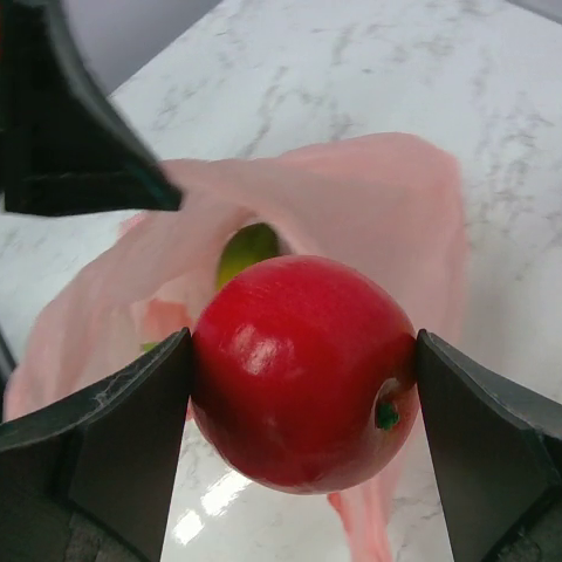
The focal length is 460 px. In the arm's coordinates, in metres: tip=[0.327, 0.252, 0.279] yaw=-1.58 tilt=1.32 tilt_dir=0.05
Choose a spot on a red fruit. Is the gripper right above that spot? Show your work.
Red fruit: at (306, 403)
Going straight down, the gripper lands at: (304, 345)
Error right in the image ~ 0.004 m
Error up in the image ~ -0.022 m
Image right, in the arm's axes = (cos(yaw), sin(yaw)) = (cos(-1.58), sin(-1.58)) = (-0.009, -1.000)
Image up, in the arm's axes = (-sin(yaw), cos(yaw)) = (1.000, -0.009)
Move = error right * image right + error up * image up = 0.004 * (-0.009, -1.000) + (-0.022) * (1.000, -0.009) = (-0.022, -0.004) m
New position = tip + move = (0.327, 0.252) + (-0.022, -0.004) = (0.305, 0.248) m
Length of the move = sqrt((-0.022)**2 + (-0.004)**2) = 0.022 m
Lined up (within 0.02 m)? 0.022 >= 0.02, so no
